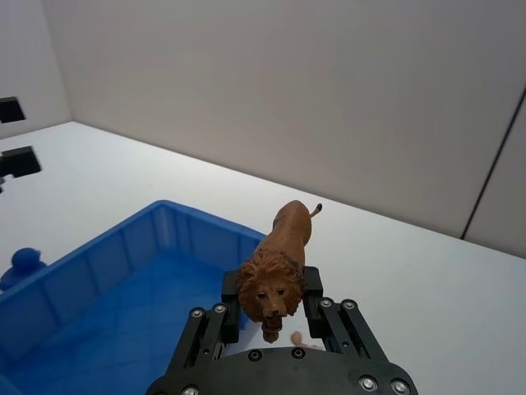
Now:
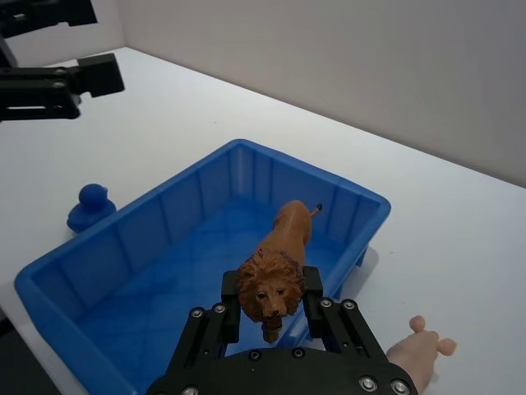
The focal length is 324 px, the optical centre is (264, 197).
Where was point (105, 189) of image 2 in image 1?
[38, 252]
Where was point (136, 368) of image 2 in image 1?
out of view
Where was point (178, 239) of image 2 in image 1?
[106, 291]
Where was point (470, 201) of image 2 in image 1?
[365, 237]
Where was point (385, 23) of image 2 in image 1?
[286, 99]
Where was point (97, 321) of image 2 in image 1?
[21, 373]
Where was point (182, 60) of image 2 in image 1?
[123, 130]
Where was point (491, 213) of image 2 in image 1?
[381, 246]
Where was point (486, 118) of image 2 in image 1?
[373, 169]
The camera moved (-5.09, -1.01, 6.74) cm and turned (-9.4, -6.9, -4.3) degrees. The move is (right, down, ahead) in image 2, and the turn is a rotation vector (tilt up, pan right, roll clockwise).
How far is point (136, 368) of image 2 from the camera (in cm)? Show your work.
In image 1: out of view, so can't triangulate
Estimated depth ≈ 23.2 cm
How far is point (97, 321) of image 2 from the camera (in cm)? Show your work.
In image 1: (21, 373)
Lens distortion: small
Corrected for the turn = (21, 373) rotated by (9.4, 6.9, 4.3) degrees = (81, 285)
Parallax in y = 285 - 321 = -36 px
Pixels from centre = 285 - 197 = 88 px
Depth = (focal length * move down - pixels from centre * move ahead) / parallax = (324 * (-1.01) - 88 * 6.74) / (-36) = (-327.24 - 593.12) / (-36) = -920.36 / (-36) = 25.6 cm
